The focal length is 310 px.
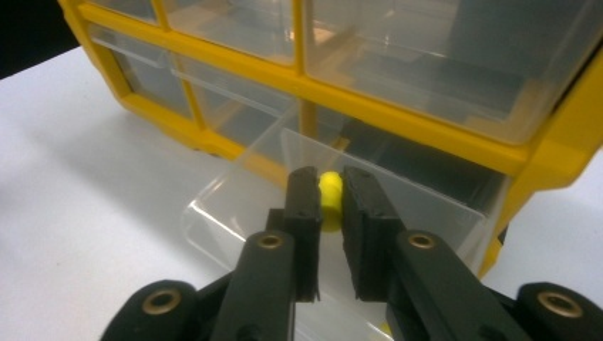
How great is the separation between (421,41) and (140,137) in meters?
0.301

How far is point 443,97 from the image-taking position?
13.4 cm

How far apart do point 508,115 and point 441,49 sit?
38 millimetres

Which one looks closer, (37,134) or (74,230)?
(74,230)

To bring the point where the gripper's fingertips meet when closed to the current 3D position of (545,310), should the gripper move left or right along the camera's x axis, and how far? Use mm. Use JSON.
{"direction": "right", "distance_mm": 33}

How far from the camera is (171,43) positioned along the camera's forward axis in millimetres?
225

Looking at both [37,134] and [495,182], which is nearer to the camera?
[495,182]

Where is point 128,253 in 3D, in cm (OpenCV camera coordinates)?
(-13.4, 6.4, 24.0)

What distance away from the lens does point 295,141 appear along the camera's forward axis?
0.584 ft

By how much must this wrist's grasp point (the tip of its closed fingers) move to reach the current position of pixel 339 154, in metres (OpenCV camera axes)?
(0.012, -0.017, 0.052)

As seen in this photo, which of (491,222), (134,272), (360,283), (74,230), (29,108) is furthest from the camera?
(29,108)

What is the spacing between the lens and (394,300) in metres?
0.072

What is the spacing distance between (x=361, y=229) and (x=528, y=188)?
0.315 feet

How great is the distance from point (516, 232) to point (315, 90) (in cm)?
19.8

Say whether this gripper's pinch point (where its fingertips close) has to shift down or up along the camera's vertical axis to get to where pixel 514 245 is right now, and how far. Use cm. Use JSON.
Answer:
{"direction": "down", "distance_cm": 4.8}

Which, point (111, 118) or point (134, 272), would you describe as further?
point (111, 118)

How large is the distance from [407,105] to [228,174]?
9.3 cm

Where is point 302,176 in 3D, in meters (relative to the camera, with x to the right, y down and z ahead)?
(0.001, 0.002, 0.097)

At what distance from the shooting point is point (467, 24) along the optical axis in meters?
0.112

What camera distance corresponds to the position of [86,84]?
1.324ft

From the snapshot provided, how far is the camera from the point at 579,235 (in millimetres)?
236

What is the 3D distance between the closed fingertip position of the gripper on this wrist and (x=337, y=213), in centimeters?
1.8

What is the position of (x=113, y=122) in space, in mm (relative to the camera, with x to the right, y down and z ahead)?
(-213, -55, 349)

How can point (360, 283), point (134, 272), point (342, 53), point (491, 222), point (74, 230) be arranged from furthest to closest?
point (74, 230), point (134, 272), point (342, 53), point (491, 222), point (360, 283)

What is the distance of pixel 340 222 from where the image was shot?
0.096 m

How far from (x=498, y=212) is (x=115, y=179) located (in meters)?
0.306

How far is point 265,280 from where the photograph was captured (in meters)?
0.057
